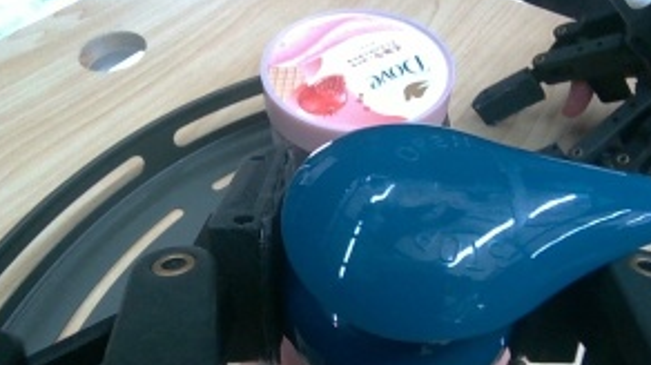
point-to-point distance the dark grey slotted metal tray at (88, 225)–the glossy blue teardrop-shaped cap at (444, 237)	241 mm.
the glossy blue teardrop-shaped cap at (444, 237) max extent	46 mm.
